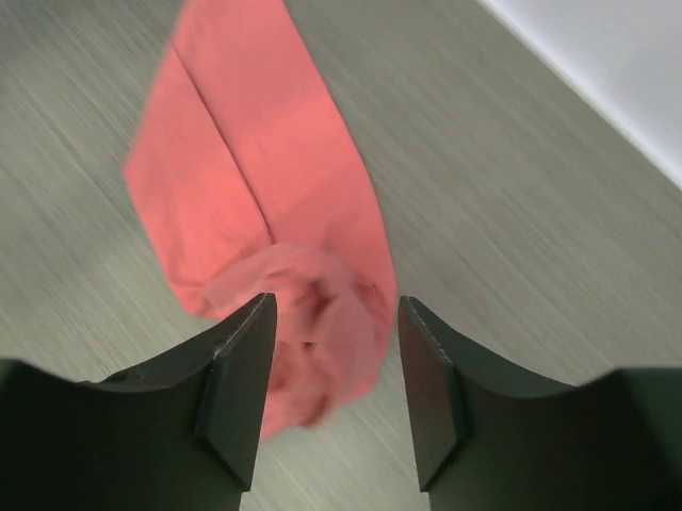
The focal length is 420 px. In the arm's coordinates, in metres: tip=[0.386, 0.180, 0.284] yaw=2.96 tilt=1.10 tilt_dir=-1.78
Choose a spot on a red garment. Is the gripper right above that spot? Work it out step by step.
Red garment: at (249, 185)
Where the gripper would land: (328, 332)
Offset right in the image ≈ -0.083 m
Offset up in the image ≈ 0.153 m
Image right, in the arm's axes = (cos(yaw), sin(yaw)) = (cos(2.96), sin(2.96)) = (-0.984, 0.181)
Image up, in the arm's axes = (-sin(yaw), cos(yaw)) = (-0.181, -0.984)
Move = offset right × image right + offset up × image up = -0.083 × (-0.984, 0.181) + 0.153 × (-0.181, -0.984) = (0.054, -0.166) m
Goal = tip + move = (0.386, 0.180) + (0.054, -0.166) = (0.440, 0.014) m
Length of the move = √(0.054² + (-0.166)²) = 0.175 m
Lined up (within 0.02 m)? 0.175 ≥ 0.02, so no
